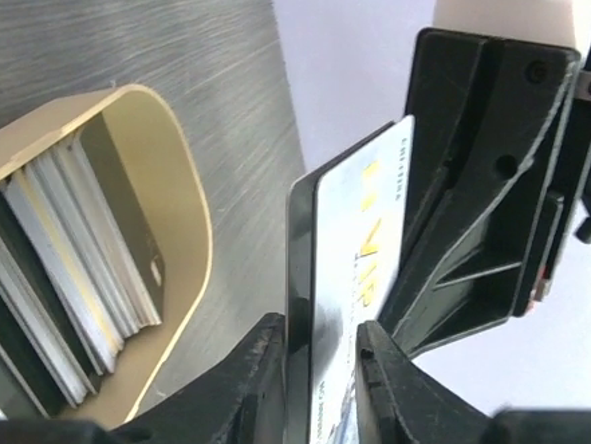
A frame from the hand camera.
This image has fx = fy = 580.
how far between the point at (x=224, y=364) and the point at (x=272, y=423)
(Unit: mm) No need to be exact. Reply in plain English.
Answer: Just about 14 mm.
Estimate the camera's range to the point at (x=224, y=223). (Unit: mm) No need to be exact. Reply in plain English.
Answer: Roughly 419 mm.
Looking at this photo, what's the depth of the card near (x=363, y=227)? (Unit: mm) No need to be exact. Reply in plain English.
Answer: Around 146 mm.
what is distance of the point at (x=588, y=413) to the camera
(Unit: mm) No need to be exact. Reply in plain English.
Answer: Close to 33 mm.
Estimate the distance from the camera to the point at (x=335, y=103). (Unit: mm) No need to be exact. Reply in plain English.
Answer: About 635 mm.
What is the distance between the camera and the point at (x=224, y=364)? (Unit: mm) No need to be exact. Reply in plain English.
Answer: Roughly 107 mm from the viewpoint.
